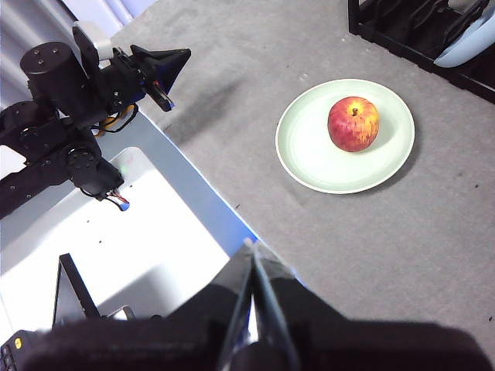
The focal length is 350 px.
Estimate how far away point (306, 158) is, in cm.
54.3
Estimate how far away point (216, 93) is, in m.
0.650
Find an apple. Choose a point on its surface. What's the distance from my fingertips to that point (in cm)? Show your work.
Where the fingertips would meet: at (253, 251), depth ~ 13.4 cm
Apple: at (353, 124), depth ~ 46.8 cm
Ahead = object depth - fingertip depth = 46.8 - 13.4 = 33.4 cm
Right of the fingertips ~ 13.4 cm
Down from the fingertips ~ -10.6 cm
Straight-line distance = sqrt(ahead**2 + right**2 + down**2) = sqrt(33.4**2 + 13.4**2 + (-10.6)**2) = 37.5 cm
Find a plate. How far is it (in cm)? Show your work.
Pixel: (309, 158)
Opposite edges: (275, 136), (414, 136)
Size in the image = 414 - 275 = 139 px
True size ~ 19.9 cm
Distance from the camera = focal length * true size / size in the image = 350 * 19.9 / 139 = 50.1 cm
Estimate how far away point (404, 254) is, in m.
0.448
